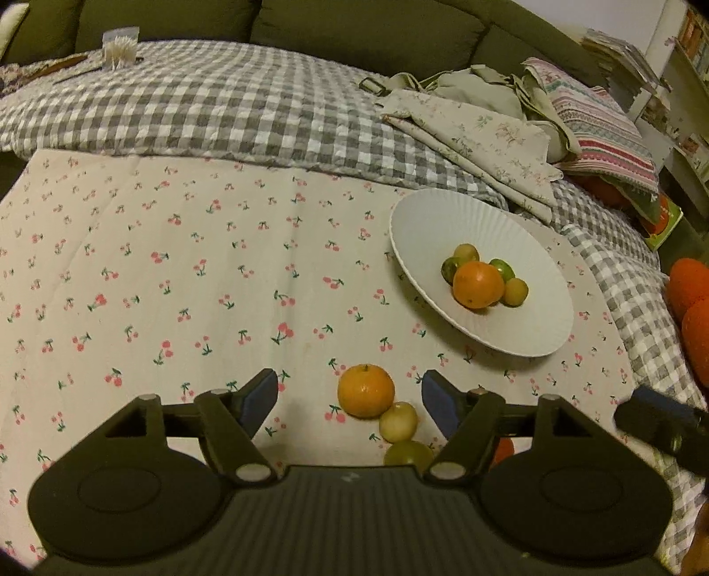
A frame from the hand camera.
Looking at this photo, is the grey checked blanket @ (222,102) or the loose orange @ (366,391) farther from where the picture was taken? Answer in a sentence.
The farther one is the grey checked blanket.
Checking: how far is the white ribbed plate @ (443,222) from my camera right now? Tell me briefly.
Around 34.2 cm.
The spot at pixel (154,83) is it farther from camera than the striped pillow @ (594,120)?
No
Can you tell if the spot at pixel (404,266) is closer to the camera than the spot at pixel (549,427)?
No
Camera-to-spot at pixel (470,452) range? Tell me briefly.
6.5 cm or so.
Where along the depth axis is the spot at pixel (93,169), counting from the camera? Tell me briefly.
Roughly 28.4 cm.
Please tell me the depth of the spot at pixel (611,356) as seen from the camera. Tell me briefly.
Close to 29.6 cm.
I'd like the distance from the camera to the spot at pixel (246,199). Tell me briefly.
Depth: 31.3 cm.
